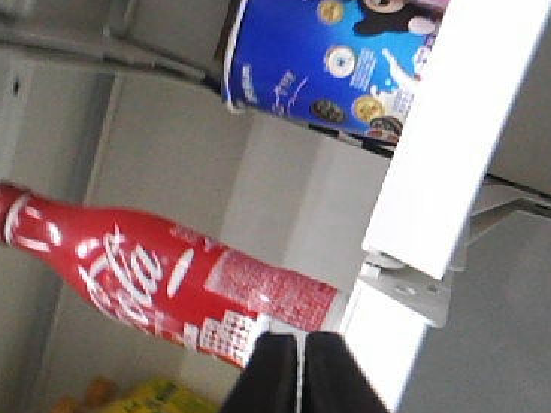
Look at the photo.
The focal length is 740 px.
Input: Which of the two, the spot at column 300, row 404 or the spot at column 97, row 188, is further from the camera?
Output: Looks like the spot at column 97, row 188.
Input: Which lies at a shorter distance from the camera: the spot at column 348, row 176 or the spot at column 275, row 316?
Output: It's the spot at column 275, row 316.
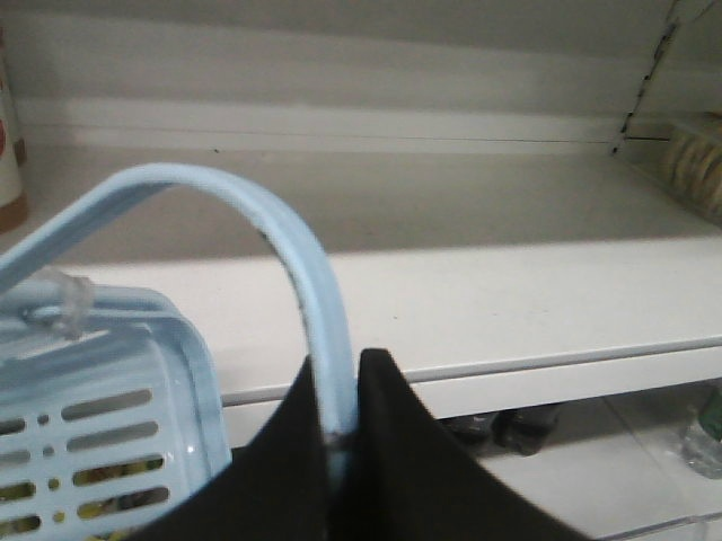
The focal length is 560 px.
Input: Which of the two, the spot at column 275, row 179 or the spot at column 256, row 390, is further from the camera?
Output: Looks like the spot at column 275, row 179.
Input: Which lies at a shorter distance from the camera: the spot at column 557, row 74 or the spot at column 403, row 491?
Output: It's the spot at column 403, row 491.
